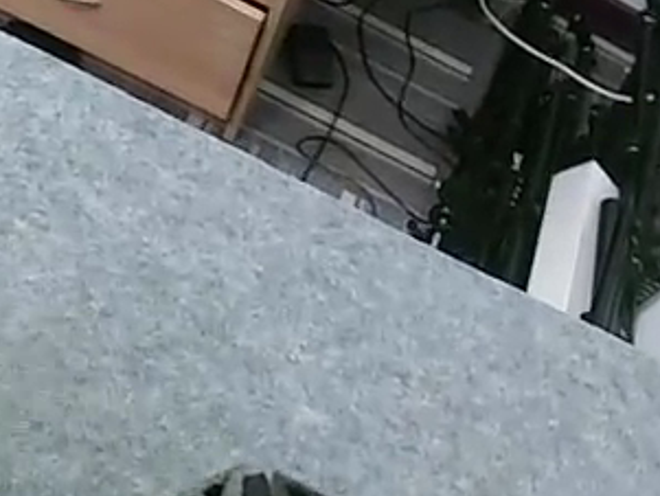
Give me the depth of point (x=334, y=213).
44.5 cm from the camera.
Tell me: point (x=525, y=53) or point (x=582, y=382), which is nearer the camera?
Pretty sure it's point (x=582, y=382).
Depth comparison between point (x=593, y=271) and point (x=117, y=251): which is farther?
It would be point (x=593, y=271).
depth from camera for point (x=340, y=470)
38.3 cm from the camera.
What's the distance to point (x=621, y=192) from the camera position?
The depth is 129.1 cm.
